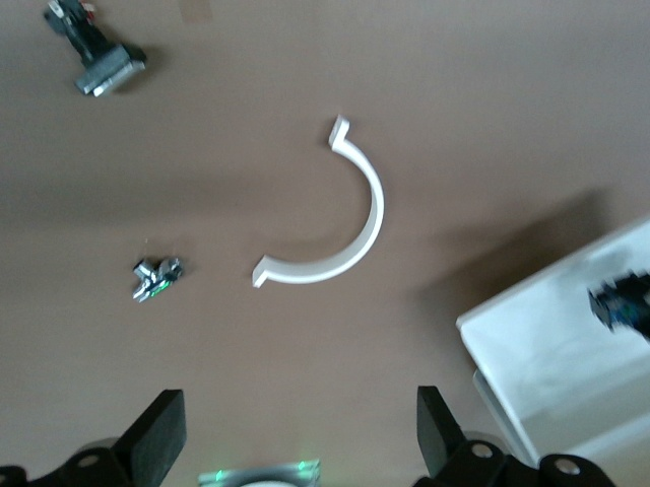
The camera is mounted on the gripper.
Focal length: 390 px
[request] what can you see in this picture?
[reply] a white curved piece, a small shiny metal fitting, a black-handled tool, a white bin with something dark in it, a shiny piece at the bottom edge, and black gripper fingers
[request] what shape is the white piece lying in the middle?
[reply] it's a curved arc, a bit like a hook or half circle.
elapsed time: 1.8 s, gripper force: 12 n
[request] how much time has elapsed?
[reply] 1.8 s
[request] What's the camera's distance to pixel (312, 22)?
[reply] 32.0 cm
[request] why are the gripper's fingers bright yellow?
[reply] they aren't, they're black
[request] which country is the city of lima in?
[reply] lima is in peru.
